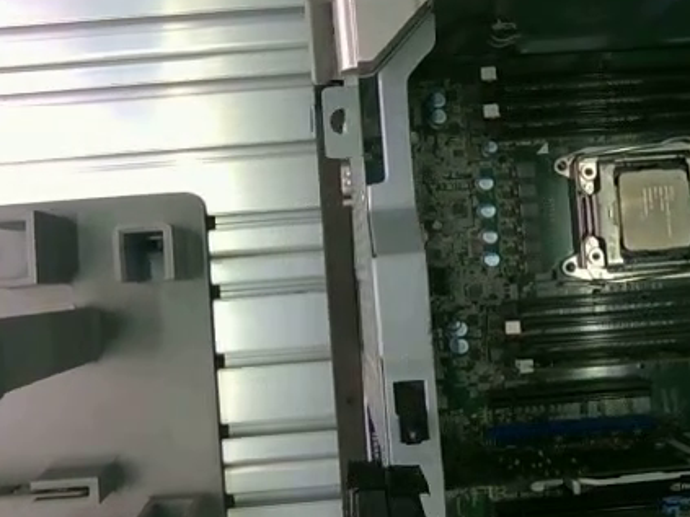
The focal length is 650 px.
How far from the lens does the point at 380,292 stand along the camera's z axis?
202 millimetres

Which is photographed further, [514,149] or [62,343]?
[514,149]

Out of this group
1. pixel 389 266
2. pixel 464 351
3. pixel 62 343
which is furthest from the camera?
pixel 464 351

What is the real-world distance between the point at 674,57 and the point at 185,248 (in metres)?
0.292

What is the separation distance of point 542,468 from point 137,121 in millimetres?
283

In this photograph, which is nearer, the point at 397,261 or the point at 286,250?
the point at 397,261

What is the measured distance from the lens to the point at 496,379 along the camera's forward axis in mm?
353

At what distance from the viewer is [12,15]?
0.371 metres

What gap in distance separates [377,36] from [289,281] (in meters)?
0.188

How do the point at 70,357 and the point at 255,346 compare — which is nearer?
the point at 70,357

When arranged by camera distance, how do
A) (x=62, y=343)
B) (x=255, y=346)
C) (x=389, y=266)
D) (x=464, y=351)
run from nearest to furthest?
(x=389, y=266) < (x=62, y=343) < (x=464, y=351) < (x=255, y=346)

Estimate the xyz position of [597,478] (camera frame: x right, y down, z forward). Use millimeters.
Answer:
(111, 97, 285)

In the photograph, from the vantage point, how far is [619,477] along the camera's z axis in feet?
0.935

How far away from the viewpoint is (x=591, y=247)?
0.354m

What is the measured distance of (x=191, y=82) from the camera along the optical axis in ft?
1.220

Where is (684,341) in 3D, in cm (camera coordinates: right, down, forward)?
(18.7, 4.6, 35.5)

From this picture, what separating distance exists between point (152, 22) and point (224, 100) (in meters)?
0.063

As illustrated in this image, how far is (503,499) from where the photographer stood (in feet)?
1.155

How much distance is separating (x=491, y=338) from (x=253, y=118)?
0.599 ft

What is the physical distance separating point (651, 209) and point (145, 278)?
27.7 centimetres

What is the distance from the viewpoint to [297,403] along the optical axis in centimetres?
36.9

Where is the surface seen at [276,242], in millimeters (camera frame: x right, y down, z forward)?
(-39, -9, 371)

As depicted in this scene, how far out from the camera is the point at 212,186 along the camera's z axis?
0.371 metres
